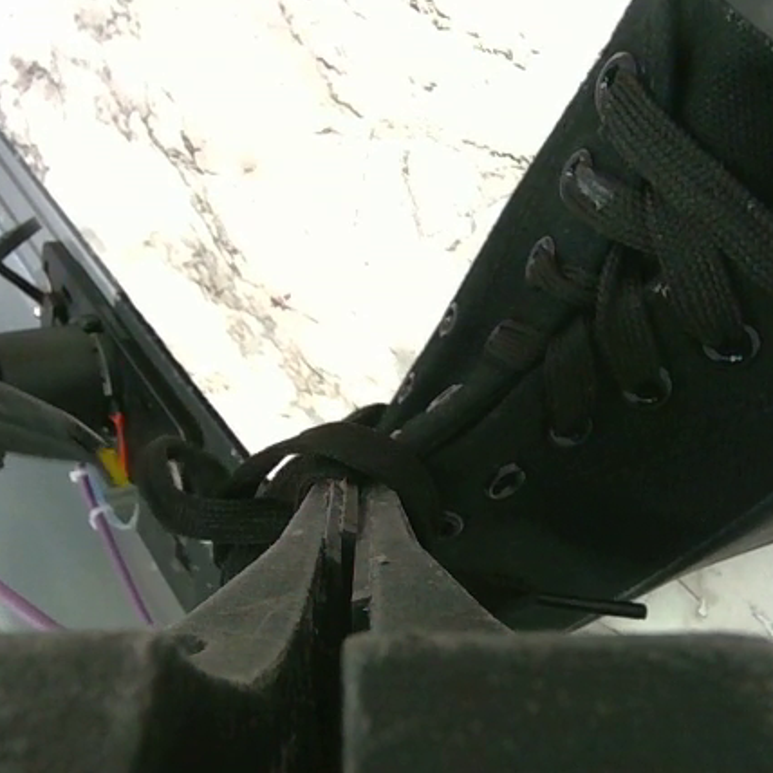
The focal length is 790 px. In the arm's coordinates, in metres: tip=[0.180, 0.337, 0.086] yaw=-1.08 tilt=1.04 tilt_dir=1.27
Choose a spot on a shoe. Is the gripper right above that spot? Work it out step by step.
Shoe: at (764, 316)
Spot straight below the gripper: (361, 493)
Offset right in the image: about 0.058 m
Offset up in the image: about 0.036 m
Image right, in the arm's axes = (cos(yaw), sin(yaw)) = (cos(-1.08), sin(-1.08)) = (0.471, -0.882)
Image up, in the arm's axes = (-sin(yaw), cos(yaw)) = (0.882, 0.471)
Move = offset right * image right + offset up * image up = 0.058 * (0.471, -0.882) + 0.036 * (0.882, 0.471) = (0.059, -0.034) m
New position = tip + move = (0.180, 0.337) + (0.059, -0.034) = (0.239, 0.303) m
Length of the move = sqrt(0.059^2 + (-0.034)^2) = 0.068 m
Lined up (within 0.02 m)? 0.068 >= 0.02, so no
